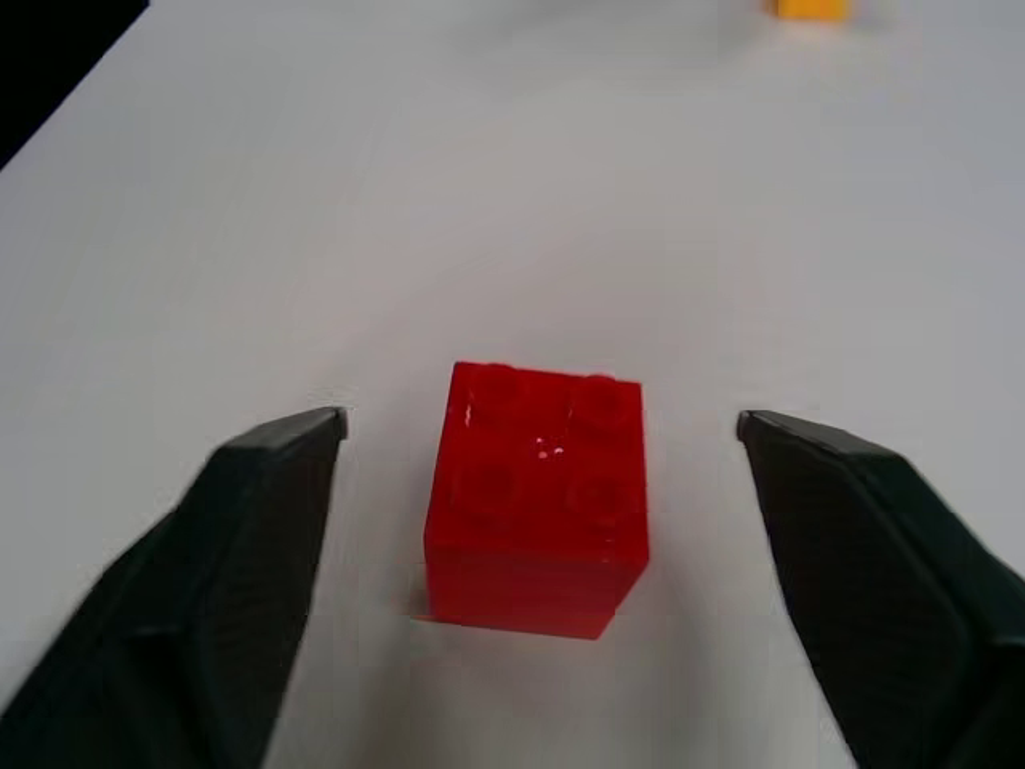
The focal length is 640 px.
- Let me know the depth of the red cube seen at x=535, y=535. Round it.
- Approx. 9cm
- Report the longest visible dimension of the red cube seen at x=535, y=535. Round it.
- Approx. 5cm
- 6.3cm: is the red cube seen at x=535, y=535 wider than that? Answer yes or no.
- No
